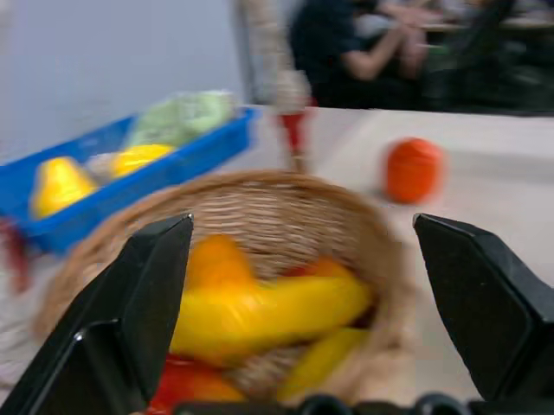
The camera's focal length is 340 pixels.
Depth to the surface at column 418, row 385, please.
(1) 39.9 cm (2) 21.3 cm
(2)

What's the distance to the banana at column 269, row 312 from the camera position?
(1) 38.7 cm (2) 20.2 cm
(2)

Can you tell me whether the surface at column 133, row 258 or the surface at column 209, row 377 is closer to the camera?
(1) the surface at column 133, row 258 (2) the surface at column 209, row 377
(1)

Tell me how far it is between the surface at column 133, row 258 and the banana at column 269, row 312.
(1) 24.8 cm (2) 14.2 cm
(2)

Okay, the surface at column 374, row 285 versus the surface at column 216, row 142: which one's closer to the camera?
(1) the surface at column 216, row 142 (2) the surface at column 374, row 285
(2)

Taking depth into account, what's the distance between the surface at column 366, row 212 and the surface at column 216, row 142?
(1) 33.3 cm (2) 15.8 cm (3) 70.3 cm
(1)

